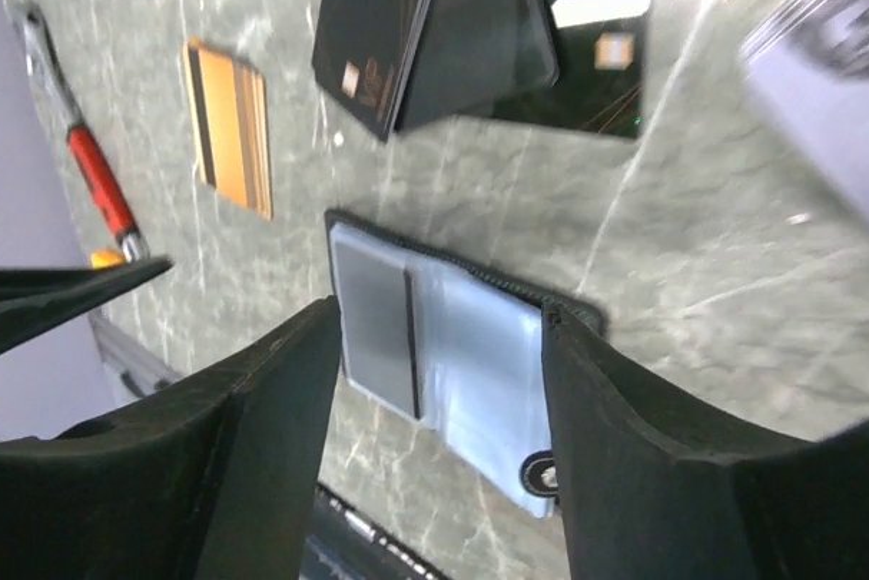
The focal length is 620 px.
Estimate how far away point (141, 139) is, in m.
0.467
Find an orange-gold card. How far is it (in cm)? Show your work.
Location: (224, 82)
Endpoints: (220, 52), (243, 207)
Apparent size = √((243 - 220)² + (207 - 52)²) = 157 px
Real size ≈ 8.8 cm
Depth = focal length · real size / apparent size = 620 · 8.8 / 157 = 34.8 cm
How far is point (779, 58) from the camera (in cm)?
14.7
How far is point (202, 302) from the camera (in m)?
0.489
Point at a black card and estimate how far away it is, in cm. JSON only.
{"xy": [486, 53], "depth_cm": 21.7}
